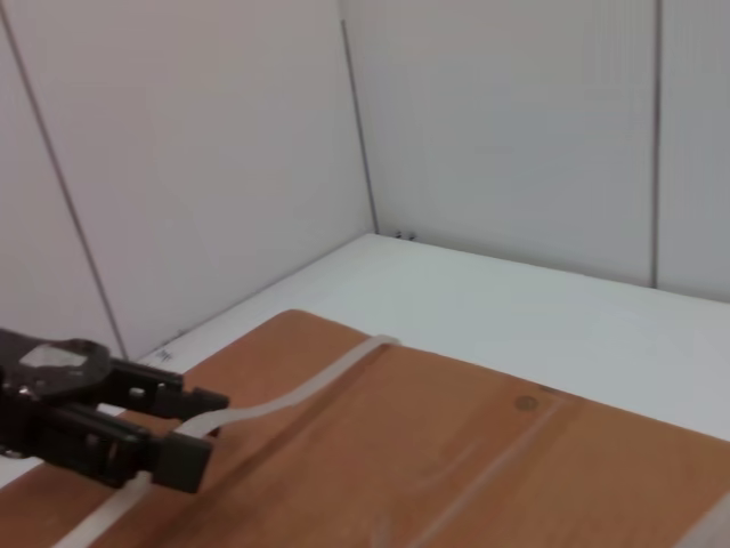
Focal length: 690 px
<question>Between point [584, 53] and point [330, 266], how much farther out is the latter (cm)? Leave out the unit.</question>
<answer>24.9</answer>
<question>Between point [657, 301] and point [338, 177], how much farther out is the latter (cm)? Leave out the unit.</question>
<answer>26.1</answer>
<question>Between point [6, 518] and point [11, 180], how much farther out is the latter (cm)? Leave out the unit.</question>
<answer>12.8</answer>
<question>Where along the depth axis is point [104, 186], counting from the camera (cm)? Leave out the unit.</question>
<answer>74.6</answer>
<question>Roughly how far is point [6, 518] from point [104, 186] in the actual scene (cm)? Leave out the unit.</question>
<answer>34.8</answer>
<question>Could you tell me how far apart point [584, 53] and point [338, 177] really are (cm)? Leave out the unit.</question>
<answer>39.4</answer>
